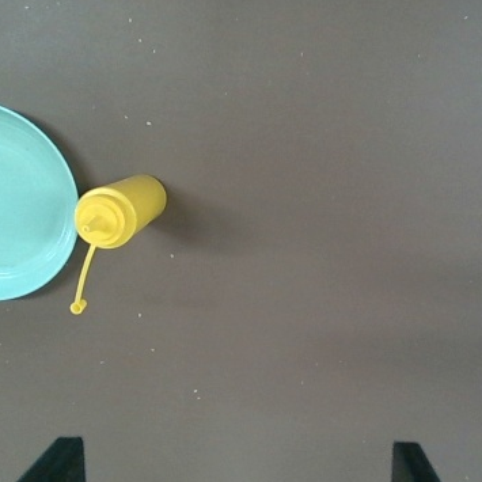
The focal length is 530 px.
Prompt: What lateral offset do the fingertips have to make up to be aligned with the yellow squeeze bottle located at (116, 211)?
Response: I'd say 107 millimetres to the left.

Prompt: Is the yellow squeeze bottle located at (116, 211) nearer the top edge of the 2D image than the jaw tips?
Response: Yes.

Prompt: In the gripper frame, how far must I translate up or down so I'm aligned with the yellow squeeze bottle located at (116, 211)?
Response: Shift 70 millimetres up to line up.

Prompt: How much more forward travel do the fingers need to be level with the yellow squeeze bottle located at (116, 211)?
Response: The yellow squeeze bottle located at (116, 211): 237 millimetres.

